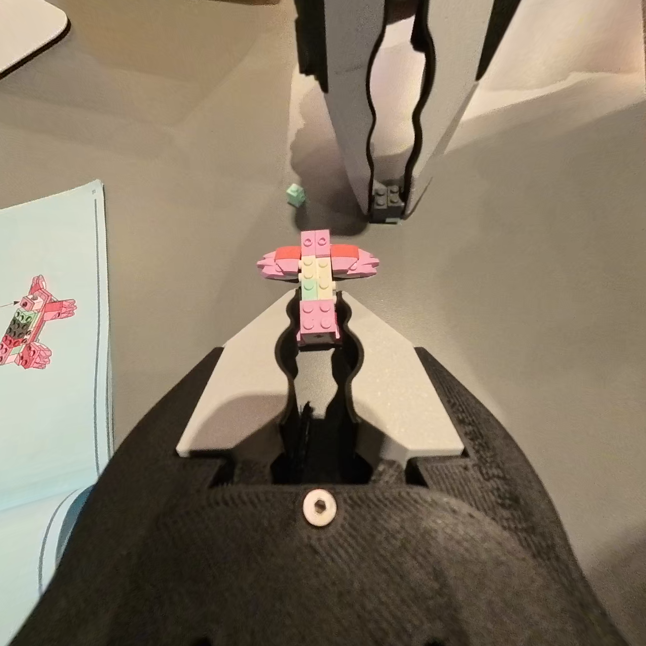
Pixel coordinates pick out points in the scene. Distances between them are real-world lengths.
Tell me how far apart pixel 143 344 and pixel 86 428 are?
0.160 ft

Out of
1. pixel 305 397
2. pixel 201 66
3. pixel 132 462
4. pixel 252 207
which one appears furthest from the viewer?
pixel 201 66

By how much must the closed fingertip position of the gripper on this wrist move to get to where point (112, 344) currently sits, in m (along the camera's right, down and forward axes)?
(-0.121, 0.027, 0.003)

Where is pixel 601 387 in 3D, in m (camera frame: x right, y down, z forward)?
(0.140, 0.033, 0.136)

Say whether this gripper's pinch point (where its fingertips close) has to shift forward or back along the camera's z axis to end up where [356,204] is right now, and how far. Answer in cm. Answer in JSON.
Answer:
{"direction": "forward", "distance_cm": 2.6}

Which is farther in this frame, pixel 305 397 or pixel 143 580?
pixel 305 397

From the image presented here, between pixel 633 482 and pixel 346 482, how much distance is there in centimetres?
13.0

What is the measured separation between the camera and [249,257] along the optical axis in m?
0.170

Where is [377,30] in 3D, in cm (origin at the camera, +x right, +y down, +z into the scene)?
(2.3, -12.4, 11.5)

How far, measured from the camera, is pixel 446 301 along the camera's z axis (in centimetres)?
15.5

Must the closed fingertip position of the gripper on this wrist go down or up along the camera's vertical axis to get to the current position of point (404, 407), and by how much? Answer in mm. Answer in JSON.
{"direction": "down", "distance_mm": 38}

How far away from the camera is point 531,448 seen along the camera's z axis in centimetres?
13.0

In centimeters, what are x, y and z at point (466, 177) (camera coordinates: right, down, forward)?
(9.6, -9.7, 18.1)

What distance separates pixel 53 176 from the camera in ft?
0.650

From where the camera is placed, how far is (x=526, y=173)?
0.180 meters

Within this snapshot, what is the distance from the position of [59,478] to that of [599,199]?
342 millimetres

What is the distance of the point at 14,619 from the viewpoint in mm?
97

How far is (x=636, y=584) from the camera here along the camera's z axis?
112 millimetres

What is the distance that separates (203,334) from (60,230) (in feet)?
0.429

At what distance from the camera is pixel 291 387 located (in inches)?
3.15

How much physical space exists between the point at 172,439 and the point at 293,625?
0.146ft

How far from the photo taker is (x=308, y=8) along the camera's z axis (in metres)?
0.113

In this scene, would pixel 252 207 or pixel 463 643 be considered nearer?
pixel 463 643

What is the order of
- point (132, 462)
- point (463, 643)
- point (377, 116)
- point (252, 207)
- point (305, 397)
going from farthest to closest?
point (377, 116) → point (252, 207) → point (305, 397) → point (132, 462) → point (463, 643)

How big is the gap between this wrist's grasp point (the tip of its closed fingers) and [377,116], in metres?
0.154

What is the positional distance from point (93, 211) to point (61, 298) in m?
0.065
